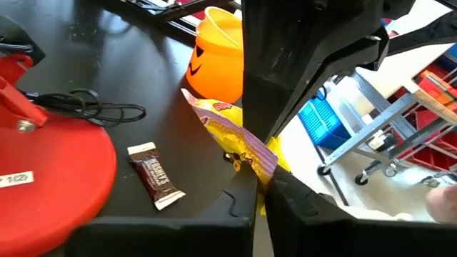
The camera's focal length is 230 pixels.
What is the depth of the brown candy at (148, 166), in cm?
25.4
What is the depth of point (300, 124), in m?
2.624
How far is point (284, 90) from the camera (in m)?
0.104
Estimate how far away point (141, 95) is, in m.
0.328
